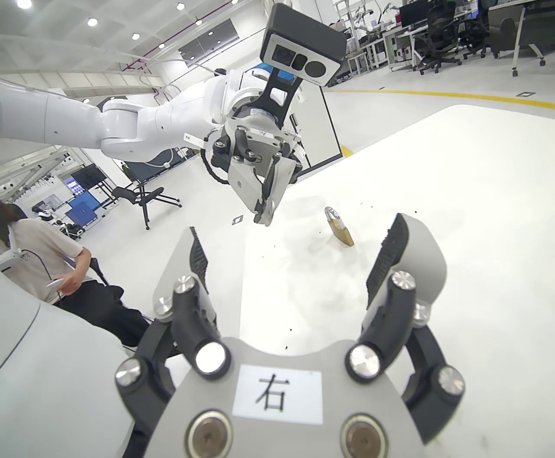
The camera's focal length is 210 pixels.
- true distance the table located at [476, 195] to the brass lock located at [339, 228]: 7.1 inches
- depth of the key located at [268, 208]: 6.4 inches
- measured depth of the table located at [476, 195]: 10.1 inches
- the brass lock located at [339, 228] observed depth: 11.4 inches
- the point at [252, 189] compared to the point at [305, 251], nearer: The point at [252, 189]
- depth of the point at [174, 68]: 224.7 inches
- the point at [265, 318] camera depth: 11.1 inches
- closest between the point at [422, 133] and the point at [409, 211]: The point at [409, 211]
